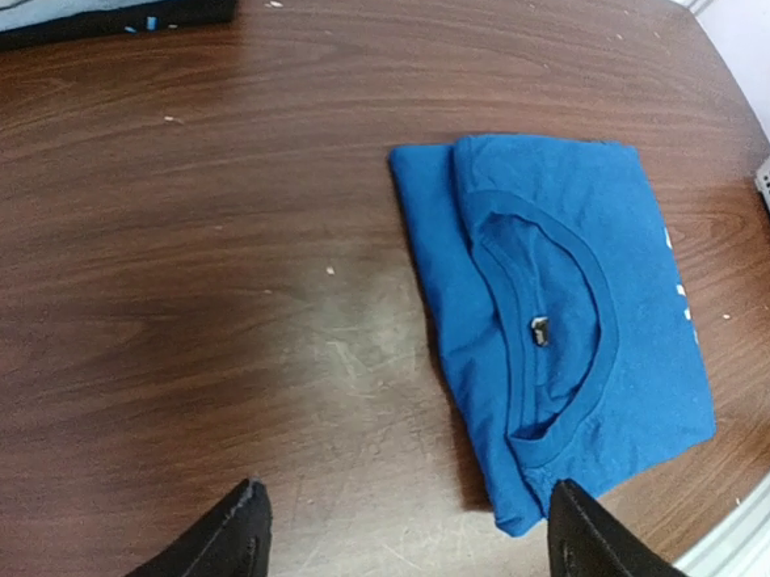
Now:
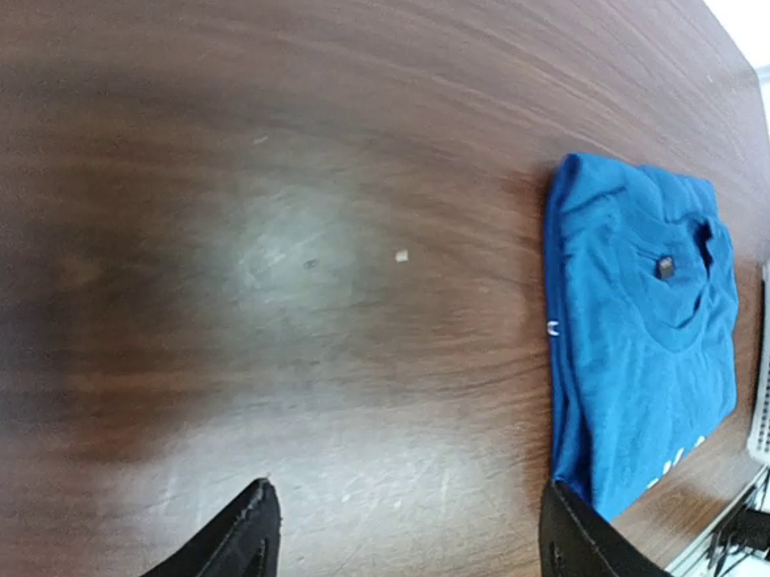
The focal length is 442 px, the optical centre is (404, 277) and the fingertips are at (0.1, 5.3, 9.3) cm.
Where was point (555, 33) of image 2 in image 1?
[427, 73]
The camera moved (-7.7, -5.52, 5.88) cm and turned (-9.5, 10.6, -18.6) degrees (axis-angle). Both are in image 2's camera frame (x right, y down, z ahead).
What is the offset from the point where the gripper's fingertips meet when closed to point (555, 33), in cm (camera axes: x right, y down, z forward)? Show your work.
Match in image 1: (427, 73)
Lens distortion: too large to triangulate
Depth ≈ 23.9 cm
Right of the camera ≈ 9.5 cm
Down from the camera ≈ -15.4 cm
From the fingertips = (right, down, depth) - fingertips = (9.5, -15.4, 23.9) - (0.1, 5.3, 9.3) = (9.4, -20.7, 14.6) cm
Is that point where the fingertips would close? no
